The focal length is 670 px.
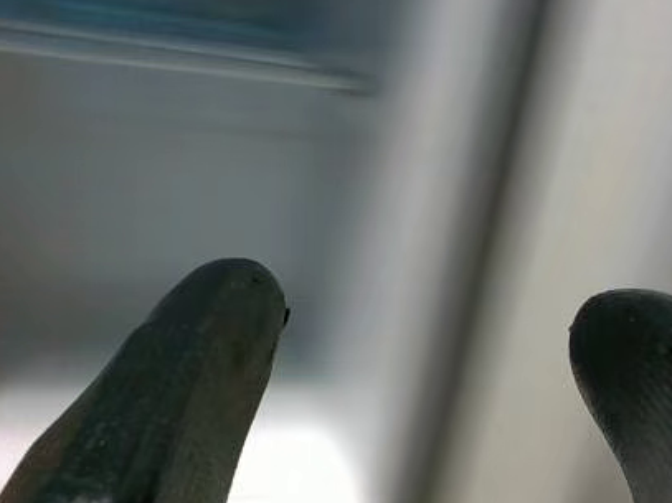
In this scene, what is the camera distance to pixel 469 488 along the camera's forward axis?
0.243 meters

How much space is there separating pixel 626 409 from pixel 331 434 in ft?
1.003

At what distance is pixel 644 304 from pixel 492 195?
171 mm

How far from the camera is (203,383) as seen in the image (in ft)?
0.226

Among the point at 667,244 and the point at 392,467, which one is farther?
the point at 392,467

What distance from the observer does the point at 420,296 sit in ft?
0.902

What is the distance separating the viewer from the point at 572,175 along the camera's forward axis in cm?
18.9

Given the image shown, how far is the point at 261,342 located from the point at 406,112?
8.62 inches

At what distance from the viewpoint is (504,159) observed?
9.63 inches

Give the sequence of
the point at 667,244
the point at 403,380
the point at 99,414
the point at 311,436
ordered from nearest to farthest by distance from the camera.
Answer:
1. the point at 99,414
2. the point at 667,244
3. the point at 403,380
4. the point at 311,436

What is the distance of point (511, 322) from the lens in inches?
8.52

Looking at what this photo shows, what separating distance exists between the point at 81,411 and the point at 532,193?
17.1cm

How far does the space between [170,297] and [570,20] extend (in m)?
0.162

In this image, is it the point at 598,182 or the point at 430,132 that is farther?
the point at 430,132

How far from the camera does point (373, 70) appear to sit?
1.108 feet

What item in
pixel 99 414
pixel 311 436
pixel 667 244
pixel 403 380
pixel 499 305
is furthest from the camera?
pixel 311 436

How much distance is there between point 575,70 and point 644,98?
3.0 cm

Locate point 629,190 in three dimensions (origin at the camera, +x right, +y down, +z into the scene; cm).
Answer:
(7.6, -1.6, 16.7)

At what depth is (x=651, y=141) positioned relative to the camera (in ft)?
0.533

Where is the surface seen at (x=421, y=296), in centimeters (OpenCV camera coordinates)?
(3.6, 1.8, 27.3)

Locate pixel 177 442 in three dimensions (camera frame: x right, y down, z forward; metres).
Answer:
(-0.014, 0.017, 0.062)

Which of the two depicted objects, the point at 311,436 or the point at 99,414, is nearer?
the point at 99,414

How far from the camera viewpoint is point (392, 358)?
0.305 metres
